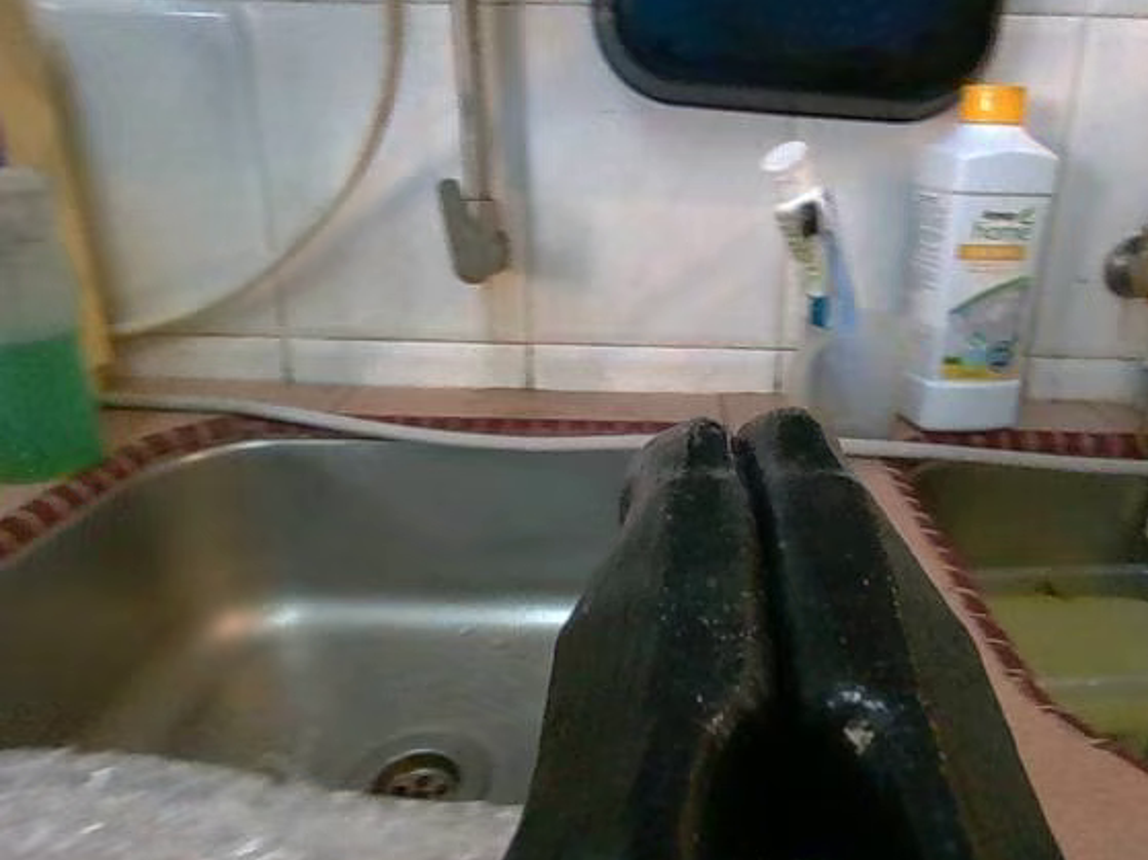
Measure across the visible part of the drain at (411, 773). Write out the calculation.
Physical size ≈ 4.8 cm
Endpoints: (380, 770), (460, 778)
Size in pixels = √((460 - 380)² + (778 - 770)²) = 80 px
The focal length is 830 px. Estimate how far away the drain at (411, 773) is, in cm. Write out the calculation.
Depth = focal length × physical size / size in pixels = 830 × 4.8 / 80 = 49.8 cm
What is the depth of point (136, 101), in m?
0.583
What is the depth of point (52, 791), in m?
0.235
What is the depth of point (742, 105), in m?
0.568
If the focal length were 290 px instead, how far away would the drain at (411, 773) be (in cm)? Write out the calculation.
Depth = focal length × physical size / size in pixels = 290 × 4.8 / 80 = 17.4 cm
